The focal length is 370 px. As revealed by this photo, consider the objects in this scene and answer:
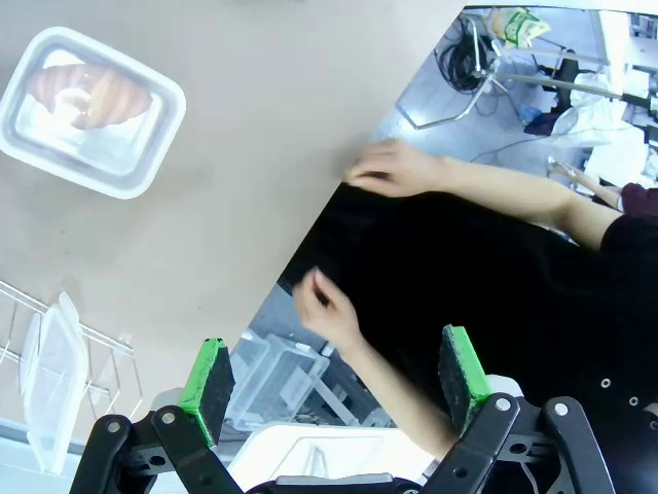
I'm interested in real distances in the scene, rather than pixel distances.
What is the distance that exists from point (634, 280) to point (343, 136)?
461 millimetres

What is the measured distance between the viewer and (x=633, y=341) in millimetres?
315

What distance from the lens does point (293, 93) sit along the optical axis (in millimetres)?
479

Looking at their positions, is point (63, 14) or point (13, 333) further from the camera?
point (13, 333)

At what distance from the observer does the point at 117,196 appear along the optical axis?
342mm

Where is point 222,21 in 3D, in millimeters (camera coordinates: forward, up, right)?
(381, 286, -129)

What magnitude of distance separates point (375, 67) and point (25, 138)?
0.502 m

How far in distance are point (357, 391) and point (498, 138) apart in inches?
79.04

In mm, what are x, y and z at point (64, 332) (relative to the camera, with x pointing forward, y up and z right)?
(336, -85, -293)

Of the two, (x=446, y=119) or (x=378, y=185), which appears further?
(x=446, y=119)

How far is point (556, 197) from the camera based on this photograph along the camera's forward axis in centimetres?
48.7

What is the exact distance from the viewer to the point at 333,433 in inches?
34.55

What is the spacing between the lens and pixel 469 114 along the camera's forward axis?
216.1 cm

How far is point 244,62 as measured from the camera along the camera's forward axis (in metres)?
0.421

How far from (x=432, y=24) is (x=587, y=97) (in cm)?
250.5

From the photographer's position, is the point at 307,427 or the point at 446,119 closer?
the point at 307,427

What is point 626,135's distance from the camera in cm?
221.6
